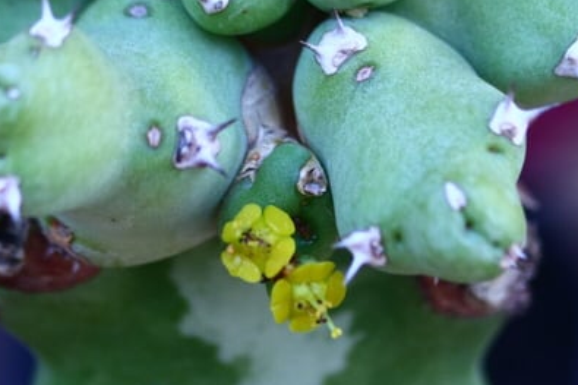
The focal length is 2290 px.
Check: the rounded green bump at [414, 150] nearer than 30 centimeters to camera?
Yep.
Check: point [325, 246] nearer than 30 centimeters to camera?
Yep.
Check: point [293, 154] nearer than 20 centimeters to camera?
Yep.
